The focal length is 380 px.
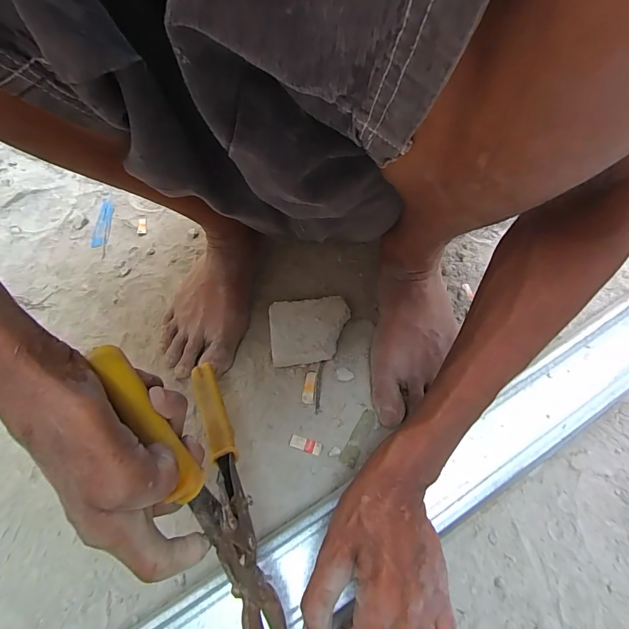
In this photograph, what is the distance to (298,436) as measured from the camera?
37.4 cm

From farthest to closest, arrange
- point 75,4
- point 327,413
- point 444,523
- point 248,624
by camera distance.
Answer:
point 327,413
point 444,523
point 248,624
point 75,4

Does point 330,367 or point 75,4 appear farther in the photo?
point 330,367

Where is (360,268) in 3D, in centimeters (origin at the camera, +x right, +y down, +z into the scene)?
(5.9, -5.9, 48.5)

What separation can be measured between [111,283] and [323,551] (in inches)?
16.31

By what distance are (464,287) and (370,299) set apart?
0.375ft

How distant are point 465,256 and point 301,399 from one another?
0.908ft

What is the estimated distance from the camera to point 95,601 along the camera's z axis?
31.2 cm

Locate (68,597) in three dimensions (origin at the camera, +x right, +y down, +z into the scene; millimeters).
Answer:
(-203, 234, 315)

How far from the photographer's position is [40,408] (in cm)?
16.6

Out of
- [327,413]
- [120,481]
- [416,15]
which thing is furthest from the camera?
[327,413]

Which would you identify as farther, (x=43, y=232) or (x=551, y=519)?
(x=43, y=232)

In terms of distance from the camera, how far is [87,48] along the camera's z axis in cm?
14.1

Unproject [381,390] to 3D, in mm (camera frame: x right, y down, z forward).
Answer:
(67, 76, 380)

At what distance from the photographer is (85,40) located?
14.0 centimetres

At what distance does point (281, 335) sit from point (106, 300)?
24.3 centimetres

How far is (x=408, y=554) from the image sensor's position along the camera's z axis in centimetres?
25.4

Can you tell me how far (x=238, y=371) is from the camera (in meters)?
0.42

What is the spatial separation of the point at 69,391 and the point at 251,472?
0.758 feet

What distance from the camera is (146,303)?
18.83 inches

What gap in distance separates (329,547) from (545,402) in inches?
10.10

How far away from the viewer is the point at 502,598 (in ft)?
0.98

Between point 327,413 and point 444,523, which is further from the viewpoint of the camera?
point 327,413
